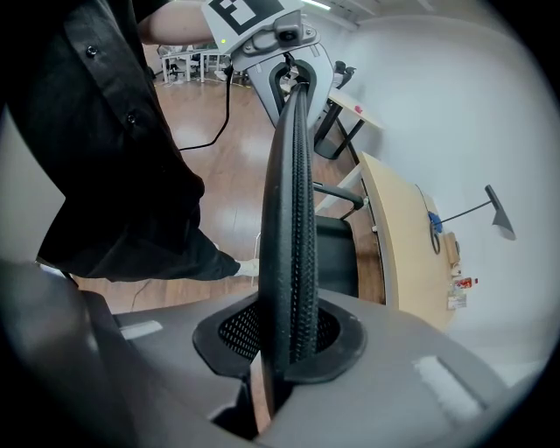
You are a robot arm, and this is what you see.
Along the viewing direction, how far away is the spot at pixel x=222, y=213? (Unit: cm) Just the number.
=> 102.8
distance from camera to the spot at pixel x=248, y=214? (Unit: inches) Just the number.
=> 42.9
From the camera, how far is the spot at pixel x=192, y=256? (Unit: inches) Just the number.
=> 12.3
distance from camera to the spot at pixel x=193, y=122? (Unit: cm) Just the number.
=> 130.9
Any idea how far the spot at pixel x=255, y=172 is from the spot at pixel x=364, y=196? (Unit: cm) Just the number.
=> 149.8
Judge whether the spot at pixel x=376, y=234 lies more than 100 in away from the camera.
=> Nope
